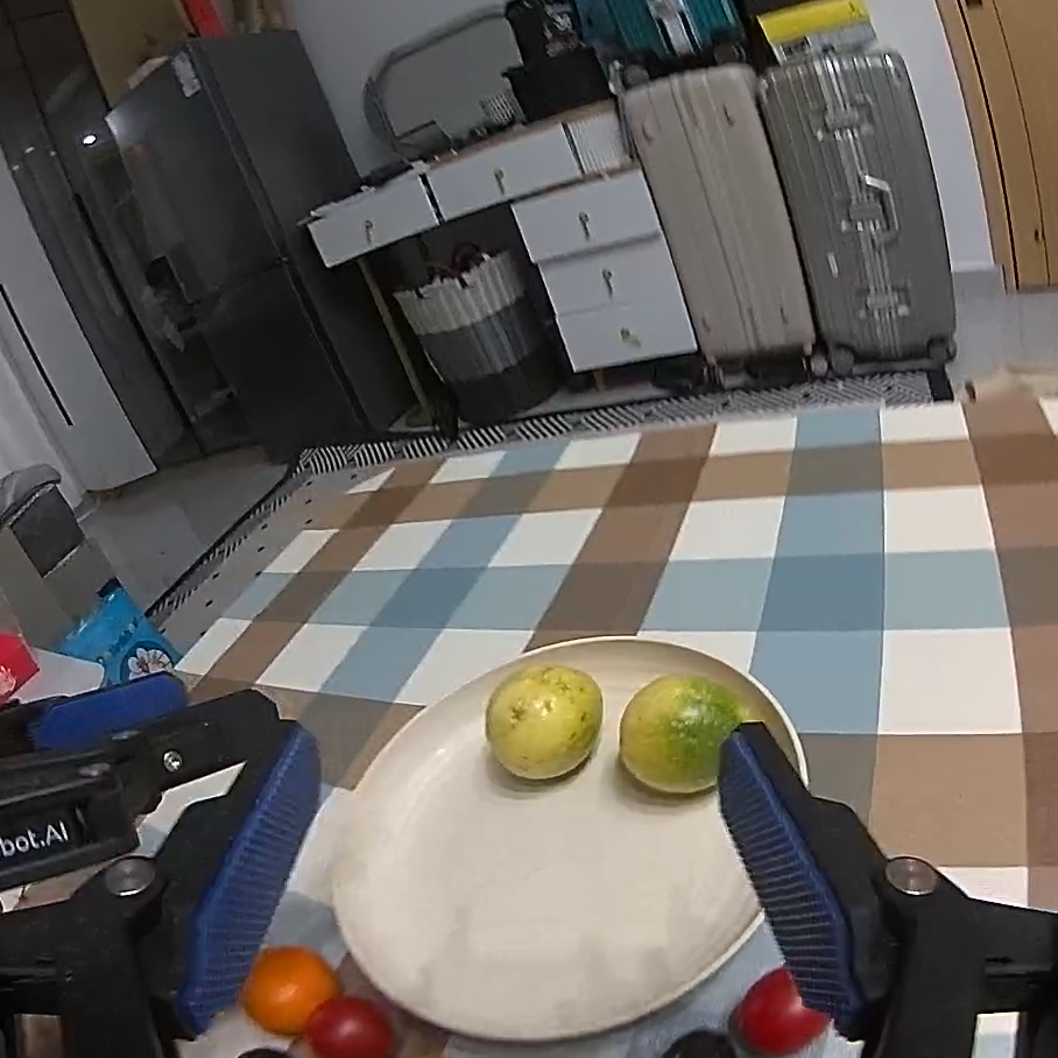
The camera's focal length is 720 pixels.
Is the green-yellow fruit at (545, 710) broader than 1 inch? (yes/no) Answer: Yes.
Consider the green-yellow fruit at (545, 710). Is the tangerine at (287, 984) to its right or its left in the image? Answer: Left.
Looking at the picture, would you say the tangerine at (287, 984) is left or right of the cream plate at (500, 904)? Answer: Left.
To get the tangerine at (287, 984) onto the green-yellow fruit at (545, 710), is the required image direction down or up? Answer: Up.
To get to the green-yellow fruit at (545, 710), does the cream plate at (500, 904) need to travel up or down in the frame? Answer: Up.
